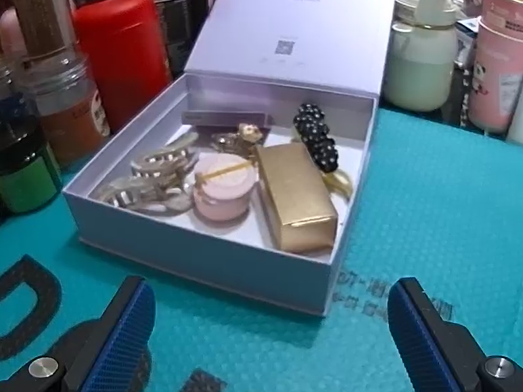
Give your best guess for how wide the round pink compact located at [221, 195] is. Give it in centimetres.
About 4.8 centimetres.

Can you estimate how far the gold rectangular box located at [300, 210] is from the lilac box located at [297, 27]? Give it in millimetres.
Approximately 241 millimetres.

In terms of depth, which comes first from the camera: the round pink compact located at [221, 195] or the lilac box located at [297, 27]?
The round pink compact is closest.

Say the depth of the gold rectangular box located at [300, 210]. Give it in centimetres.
Its depth is about 31.0 centimetres.

